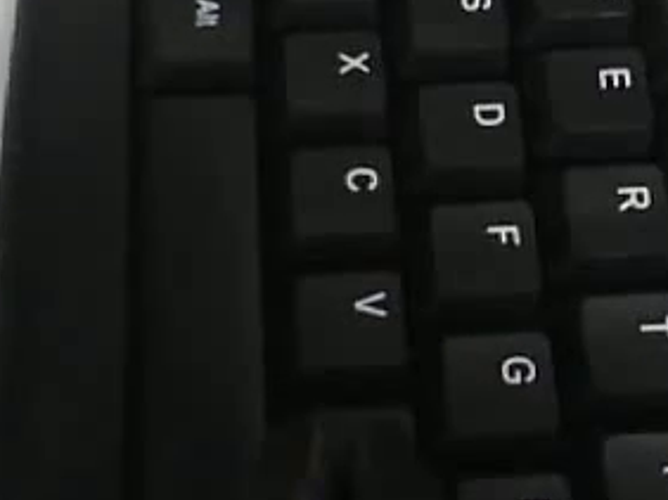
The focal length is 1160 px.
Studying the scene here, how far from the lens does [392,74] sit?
17.2cm

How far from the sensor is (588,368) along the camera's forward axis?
6.03 inches

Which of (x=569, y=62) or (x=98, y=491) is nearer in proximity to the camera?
(x=98, y=491)

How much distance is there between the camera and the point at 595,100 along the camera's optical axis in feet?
0.551

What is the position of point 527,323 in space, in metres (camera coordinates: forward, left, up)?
(0.157, -0.026, -0.010)

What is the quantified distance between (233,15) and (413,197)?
0.127 feet

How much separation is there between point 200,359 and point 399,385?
0.026 meters

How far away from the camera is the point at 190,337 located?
155 millimetres

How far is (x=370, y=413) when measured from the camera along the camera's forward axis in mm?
151

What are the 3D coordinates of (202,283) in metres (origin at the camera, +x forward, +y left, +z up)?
(0.158, 0.018, -0.004)

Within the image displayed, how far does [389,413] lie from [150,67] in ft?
0.203

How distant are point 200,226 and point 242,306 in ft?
0.044

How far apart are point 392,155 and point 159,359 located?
4.4cm

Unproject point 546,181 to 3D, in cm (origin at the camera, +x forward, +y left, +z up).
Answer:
(16.5, -3.0, 1.0)

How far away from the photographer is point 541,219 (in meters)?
0.163

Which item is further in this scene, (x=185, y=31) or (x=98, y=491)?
(x=185, y=31)

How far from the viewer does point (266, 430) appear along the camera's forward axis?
0.496 feet

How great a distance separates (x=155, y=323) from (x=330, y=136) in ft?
0.121

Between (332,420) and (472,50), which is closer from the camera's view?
(332,420)

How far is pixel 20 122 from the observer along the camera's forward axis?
6.74 inches

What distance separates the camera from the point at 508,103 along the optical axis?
16.8 centimetres
